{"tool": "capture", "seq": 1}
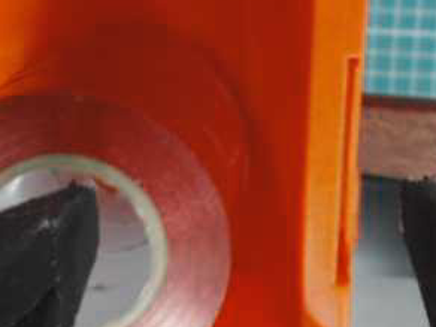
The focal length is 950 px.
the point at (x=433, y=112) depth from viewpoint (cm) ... 27.7
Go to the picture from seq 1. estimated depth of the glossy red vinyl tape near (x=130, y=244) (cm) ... 18.2
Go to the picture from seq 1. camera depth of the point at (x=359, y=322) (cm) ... 48.6
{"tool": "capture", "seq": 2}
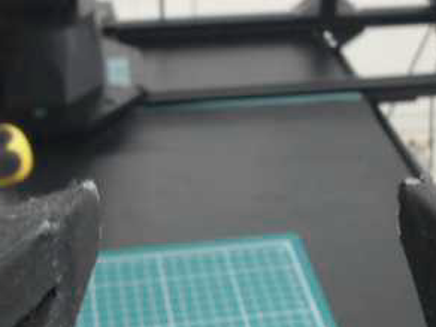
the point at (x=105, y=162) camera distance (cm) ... 81.2
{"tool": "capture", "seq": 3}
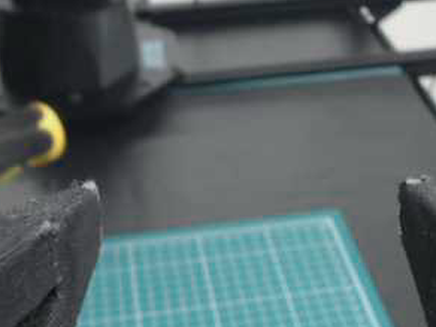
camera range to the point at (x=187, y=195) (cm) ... 73.5
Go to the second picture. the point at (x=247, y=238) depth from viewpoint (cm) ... 72.4
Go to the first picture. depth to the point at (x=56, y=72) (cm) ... 18.7
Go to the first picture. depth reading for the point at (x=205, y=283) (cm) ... 17.8
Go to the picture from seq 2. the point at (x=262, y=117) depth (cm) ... 88.1
